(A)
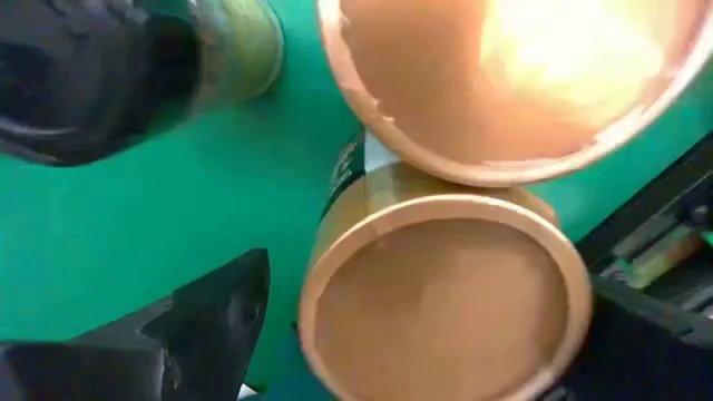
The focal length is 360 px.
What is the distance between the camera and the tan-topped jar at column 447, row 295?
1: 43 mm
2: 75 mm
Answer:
2
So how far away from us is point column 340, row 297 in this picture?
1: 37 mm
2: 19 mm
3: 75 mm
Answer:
3
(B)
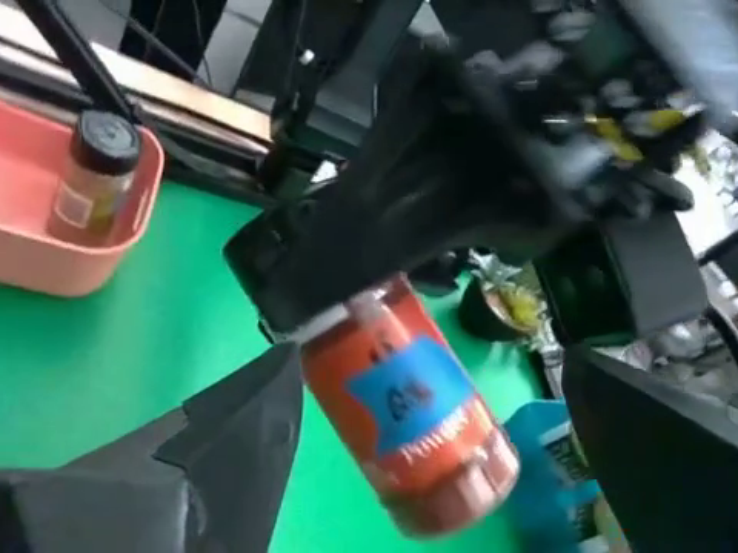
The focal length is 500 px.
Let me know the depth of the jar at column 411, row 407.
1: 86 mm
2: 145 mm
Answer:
2
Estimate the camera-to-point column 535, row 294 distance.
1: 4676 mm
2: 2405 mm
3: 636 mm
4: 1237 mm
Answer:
3
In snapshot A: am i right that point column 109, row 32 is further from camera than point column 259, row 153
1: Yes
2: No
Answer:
2
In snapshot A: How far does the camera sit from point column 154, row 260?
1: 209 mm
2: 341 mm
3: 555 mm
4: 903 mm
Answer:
1
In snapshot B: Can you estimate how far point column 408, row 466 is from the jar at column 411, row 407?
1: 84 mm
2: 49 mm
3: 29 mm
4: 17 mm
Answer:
4
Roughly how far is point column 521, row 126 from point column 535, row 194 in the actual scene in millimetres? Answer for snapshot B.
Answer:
18 mm.
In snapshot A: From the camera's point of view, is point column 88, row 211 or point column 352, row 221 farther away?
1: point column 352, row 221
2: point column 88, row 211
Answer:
2
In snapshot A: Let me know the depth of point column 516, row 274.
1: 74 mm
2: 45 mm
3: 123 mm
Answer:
1
